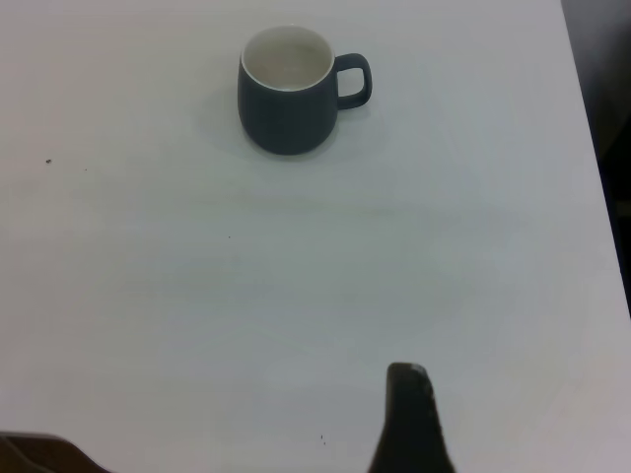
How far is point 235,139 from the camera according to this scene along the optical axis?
58.1 centimetres

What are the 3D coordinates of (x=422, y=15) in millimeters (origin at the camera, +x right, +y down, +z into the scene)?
(123, -249, 664)

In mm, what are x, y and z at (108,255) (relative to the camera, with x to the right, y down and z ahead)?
(-174, 12, 521)

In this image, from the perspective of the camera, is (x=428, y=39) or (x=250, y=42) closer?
(x=250, y=42)

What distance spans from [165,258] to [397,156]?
238 millimetres

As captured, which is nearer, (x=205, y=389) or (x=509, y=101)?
(x=205, y=389)

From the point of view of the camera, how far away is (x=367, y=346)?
0.488 meters

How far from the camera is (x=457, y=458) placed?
0.450 m

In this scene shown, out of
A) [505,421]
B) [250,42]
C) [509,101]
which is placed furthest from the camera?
[509,101]

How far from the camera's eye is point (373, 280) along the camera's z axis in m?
0.515

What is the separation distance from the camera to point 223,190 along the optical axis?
0.554 metres

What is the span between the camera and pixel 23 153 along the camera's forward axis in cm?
56.7

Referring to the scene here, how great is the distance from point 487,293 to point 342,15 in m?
0.347

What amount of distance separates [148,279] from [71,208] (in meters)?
0.103

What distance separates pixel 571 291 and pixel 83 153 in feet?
1.499

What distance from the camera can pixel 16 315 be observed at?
49.4cm

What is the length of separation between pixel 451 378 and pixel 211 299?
20.6 centimetres

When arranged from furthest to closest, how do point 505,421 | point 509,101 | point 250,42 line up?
point 509,101, point 250,42, point 505,421

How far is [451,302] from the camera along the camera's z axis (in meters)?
0.508

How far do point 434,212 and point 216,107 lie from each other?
23.8 cm

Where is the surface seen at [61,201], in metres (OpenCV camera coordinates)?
(-0.224, -0.036, 0.544)

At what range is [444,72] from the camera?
626mm

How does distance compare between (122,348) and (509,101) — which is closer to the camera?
(122,348)
